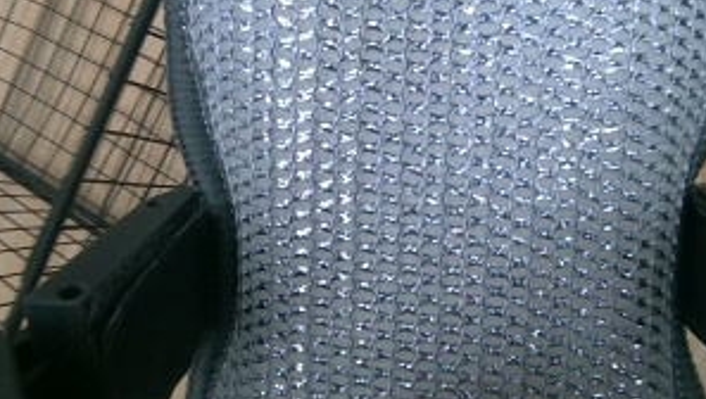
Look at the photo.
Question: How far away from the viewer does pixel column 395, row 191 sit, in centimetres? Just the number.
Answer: 7.6

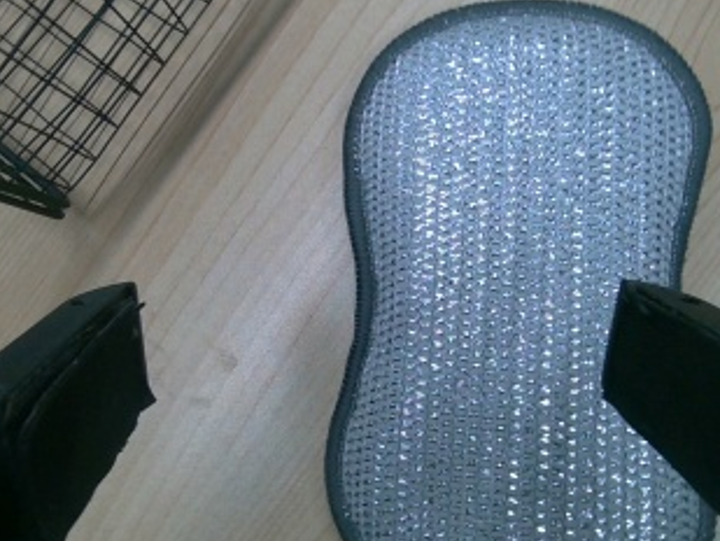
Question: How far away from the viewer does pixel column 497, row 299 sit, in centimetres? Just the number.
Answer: 14.9

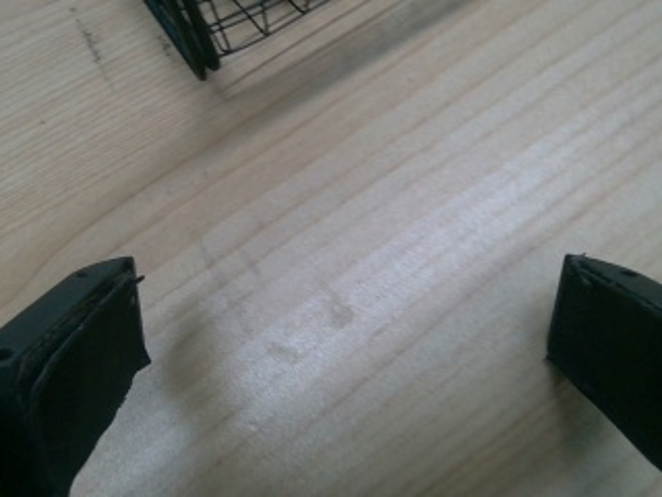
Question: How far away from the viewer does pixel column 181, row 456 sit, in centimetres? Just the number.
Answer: 10.0

